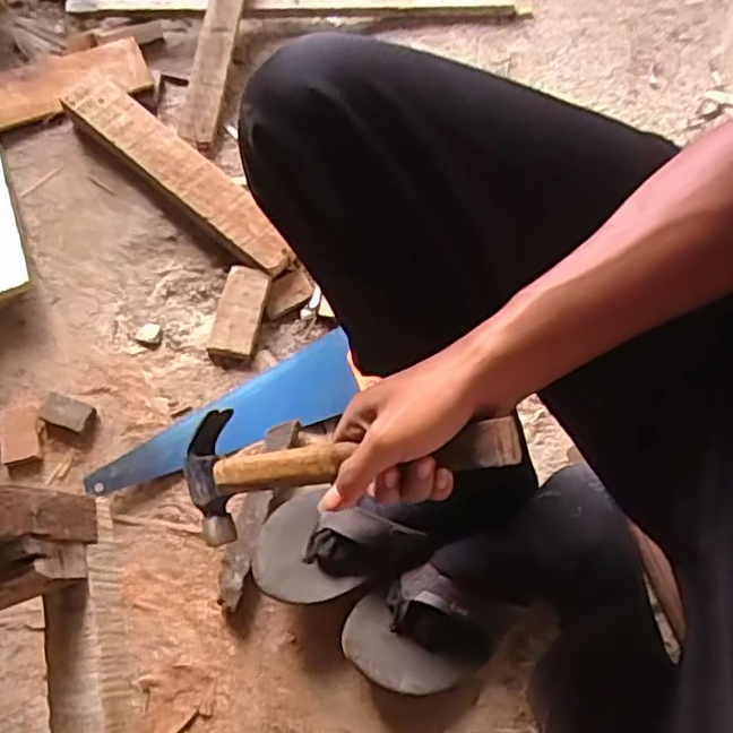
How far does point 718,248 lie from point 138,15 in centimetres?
91.0

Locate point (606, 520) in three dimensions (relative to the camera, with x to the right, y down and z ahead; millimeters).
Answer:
(210, 135, 625)

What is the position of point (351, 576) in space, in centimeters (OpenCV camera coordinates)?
(-1.5, 20.0, 68.1)

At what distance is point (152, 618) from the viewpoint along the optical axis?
2.332 ft

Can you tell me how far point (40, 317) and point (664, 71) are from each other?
0.91 metres

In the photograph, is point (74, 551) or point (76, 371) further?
point (76, 371)

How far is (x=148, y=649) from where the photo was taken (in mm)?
700

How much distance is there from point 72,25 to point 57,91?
0.14m

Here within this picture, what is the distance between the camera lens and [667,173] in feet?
1.43

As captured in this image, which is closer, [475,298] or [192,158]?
[475,298]

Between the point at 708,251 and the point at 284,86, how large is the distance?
26.9 cm

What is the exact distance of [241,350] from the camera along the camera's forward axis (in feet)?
2.66

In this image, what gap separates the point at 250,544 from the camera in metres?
0.71

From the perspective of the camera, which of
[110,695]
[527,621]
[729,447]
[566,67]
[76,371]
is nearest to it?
[729,447]

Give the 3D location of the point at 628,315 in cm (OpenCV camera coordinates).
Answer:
(15.6, -3.1, 42.6)

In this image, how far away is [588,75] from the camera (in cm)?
102.2

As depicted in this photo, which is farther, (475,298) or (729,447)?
(475,298)

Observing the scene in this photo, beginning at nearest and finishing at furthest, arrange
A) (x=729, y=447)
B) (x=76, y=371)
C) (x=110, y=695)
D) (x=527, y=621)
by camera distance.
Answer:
1. (x=729, y=447)
2. (x=110, y=695)
3. (x=527, y=621)
4. (x=76, y=371)

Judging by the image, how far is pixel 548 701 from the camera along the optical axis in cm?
57.2

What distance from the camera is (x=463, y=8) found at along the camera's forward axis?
105.1 centimetres

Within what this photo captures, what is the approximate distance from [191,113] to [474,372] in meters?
0.70

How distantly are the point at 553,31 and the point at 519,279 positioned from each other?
647 millimetres

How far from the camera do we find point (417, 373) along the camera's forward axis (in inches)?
16.72
